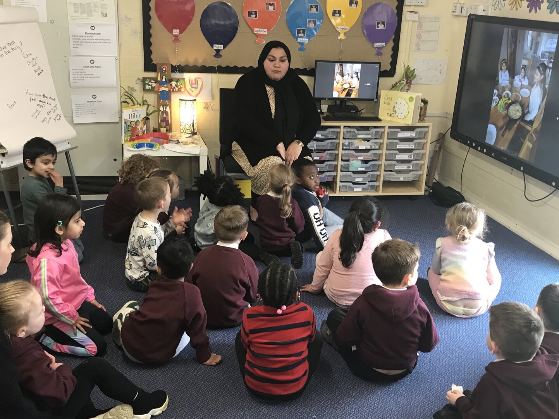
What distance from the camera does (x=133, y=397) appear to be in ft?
7.35

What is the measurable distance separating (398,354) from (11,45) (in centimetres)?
310

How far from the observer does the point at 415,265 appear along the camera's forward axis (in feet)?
7.87

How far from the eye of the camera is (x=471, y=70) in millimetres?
4574

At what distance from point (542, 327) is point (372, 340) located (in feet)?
2.36

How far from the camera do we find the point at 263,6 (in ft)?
15.0

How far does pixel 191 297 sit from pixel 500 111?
110 inches

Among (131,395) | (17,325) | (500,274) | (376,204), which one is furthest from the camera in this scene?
(500,274)

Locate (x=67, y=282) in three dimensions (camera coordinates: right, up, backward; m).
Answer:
(-0.93, -0.32, -2.65)

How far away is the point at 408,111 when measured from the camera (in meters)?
4.69

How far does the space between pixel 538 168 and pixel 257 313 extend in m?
2.43

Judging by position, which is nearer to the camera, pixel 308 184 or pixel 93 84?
pixel 308 184

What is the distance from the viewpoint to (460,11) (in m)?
4.85

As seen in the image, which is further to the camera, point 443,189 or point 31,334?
point 443,189

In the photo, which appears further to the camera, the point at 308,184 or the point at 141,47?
the point at 141,47

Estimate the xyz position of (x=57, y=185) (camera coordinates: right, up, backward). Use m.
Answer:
(-1.32, 0.14, -3.62)

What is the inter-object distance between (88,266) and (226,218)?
1.21 meters

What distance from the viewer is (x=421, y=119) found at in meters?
4.89

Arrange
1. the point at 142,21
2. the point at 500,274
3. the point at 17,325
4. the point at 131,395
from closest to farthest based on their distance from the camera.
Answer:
the point at 17,325, the point at 131,395, the point at 500,274, the point at 142,21

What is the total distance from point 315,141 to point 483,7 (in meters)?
1.65

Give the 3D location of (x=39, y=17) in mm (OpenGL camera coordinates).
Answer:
(-1692, 1351, -4286)

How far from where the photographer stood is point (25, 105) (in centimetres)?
394

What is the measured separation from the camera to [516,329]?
6.27 feet
